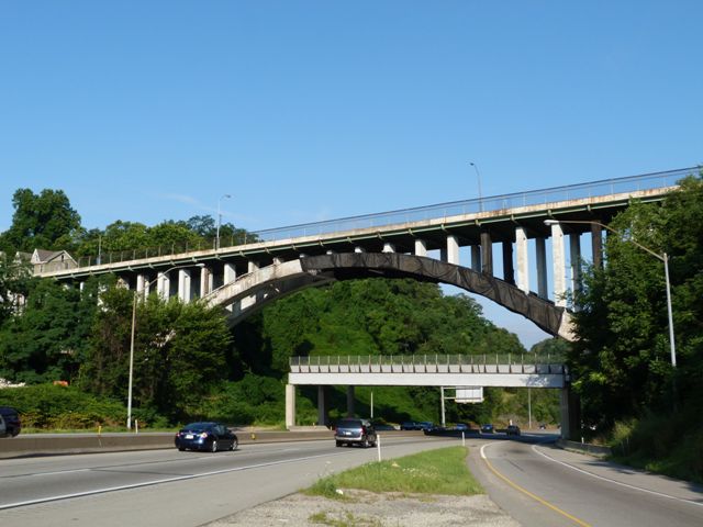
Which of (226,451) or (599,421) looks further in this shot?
(599,421)

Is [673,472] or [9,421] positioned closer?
[673,472]

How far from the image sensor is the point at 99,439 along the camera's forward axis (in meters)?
31.2

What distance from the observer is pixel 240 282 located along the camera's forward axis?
66125 millimetres

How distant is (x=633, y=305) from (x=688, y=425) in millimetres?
10393

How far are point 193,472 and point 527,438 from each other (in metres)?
61.9

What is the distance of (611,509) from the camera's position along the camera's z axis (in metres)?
14.7

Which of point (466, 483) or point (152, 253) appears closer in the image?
point (466, 483)

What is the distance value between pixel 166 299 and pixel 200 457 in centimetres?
3597

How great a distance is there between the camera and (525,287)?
162ft

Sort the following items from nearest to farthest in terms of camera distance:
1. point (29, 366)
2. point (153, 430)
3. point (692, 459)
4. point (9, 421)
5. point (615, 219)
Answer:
point (692, 459), point (9, 421), point (615, 219), point (153, 430), point (29, 366)

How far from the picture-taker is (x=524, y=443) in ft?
211

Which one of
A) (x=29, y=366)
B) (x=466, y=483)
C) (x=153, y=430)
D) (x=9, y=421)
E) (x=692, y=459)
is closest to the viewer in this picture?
(x=466, y=483)

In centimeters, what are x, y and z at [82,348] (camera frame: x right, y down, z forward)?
(-2365, 750, 6481)

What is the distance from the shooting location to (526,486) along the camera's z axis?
1978 cm

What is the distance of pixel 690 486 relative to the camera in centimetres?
2103

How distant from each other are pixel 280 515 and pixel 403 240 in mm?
47026

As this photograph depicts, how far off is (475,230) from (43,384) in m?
34.5

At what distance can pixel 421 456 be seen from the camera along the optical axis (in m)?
30.0

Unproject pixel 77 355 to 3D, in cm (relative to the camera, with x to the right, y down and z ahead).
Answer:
(-2392, 801, 6425)

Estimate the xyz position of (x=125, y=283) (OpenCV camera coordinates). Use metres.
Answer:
(-23.32, 2.10, 76.06)

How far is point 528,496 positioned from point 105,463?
13.8 metres

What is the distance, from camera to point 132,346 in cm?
4831
